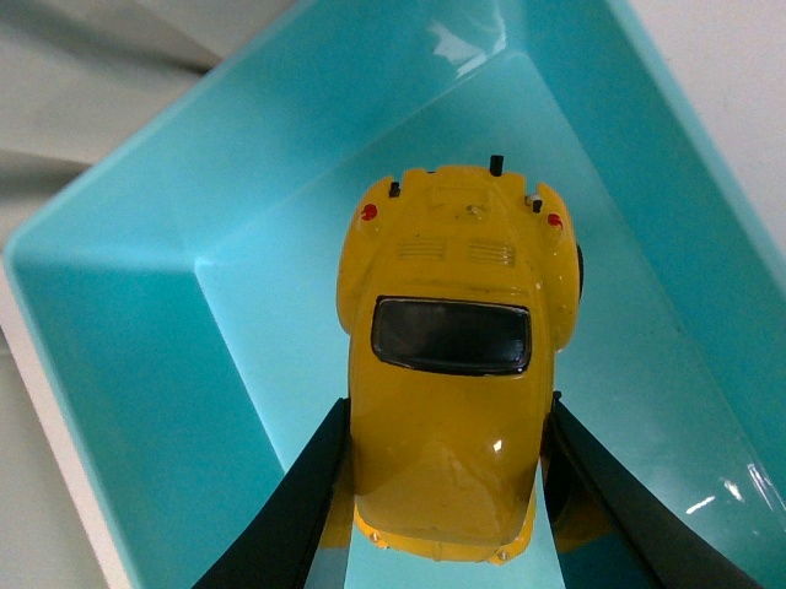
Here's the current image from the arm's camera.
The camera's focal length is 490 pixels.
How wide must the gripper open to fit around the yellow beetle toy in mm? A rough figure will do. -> 35
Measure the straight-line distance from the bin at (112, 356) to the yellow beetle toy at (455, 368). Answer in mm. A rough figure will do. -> 191
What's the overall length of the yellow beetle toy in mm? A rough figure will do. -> 73
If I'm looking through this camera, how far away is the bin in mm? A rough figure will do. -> 215
